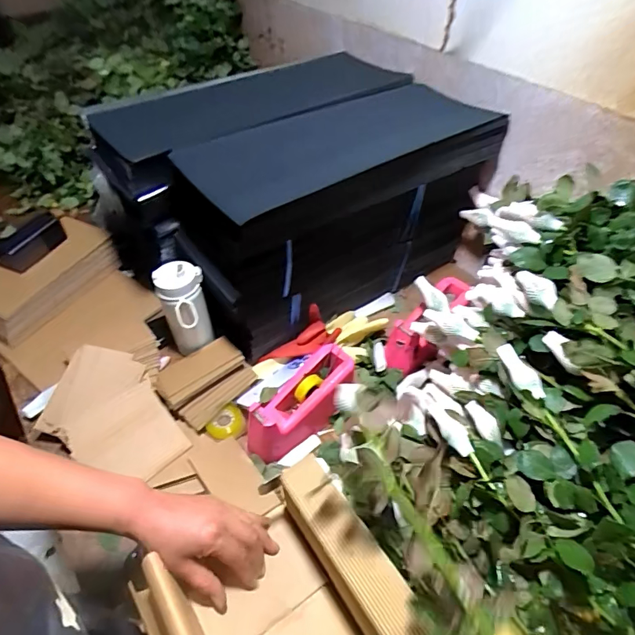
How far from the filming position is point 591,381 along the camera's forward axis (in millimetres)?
518

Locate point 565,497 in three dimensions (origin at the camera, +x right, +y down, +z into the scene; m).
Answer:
(0.281, 0.205, 0.505)

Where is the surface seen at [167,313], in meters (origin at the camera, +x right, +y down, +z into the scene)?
(-0.296, -0.009, 0.880)

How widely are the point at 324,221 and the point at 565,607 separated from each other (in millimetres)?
569

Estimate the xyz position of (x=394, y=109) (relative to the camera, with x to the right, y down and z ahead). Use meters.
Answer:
(0.141, -0.383, 0.820)

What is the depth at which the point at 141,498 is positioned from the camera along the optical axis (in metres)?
0.482

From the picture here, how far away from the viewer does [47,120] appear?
4.333 ft

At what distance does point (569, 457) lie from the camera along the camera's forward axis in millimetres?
531

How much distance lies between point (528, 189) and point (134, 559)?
88.4 centimetres

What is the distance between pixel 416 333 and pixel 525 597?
1.287 feet

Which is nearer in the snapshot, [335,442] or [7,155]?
[335,442]

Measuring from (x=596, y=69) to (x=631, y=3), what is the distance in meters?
0.086

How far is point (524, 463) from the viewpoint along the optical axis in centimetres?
53.4

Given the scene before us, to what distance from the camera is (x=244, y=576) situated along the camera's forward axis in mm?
490

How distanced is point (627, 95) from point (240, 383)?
0.740 metres

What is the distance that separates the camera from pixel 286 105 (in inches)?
33.04

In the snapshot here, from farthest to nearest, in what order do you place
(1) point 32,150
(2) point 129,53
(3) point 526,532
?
(2) point 129,53 → (1) point 32,150 → (3) point 526,532

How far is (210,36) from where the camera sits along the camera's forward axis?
146.1 cm

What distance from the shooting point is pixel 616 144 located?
2.190ft

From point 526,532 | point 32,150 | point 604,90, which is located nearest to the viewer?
point 526,532

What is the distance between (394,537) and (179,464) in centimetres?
33.6

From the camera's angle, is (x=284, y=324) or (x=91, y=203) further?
(x=91, y=203)
